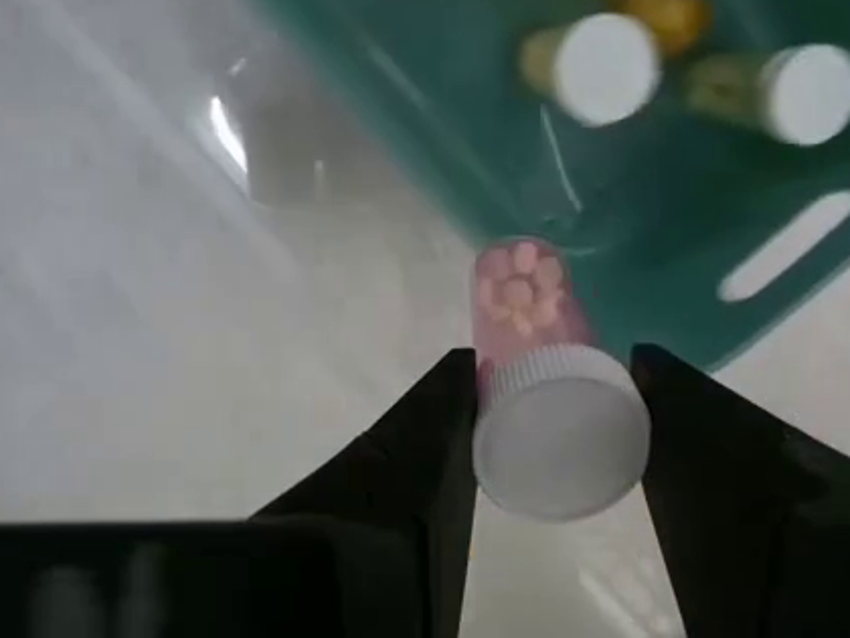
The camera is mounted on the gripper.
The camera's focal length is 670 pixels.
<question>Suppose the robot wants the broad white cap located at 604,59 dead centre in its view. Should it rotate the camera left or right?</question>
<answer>right</answer>
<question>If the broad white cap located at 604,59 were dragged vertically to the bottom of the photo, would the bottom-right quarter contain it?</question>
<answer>yes</answer>
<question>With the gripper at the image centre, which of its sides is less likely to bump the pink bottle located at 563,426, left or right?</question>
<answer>left</answer>
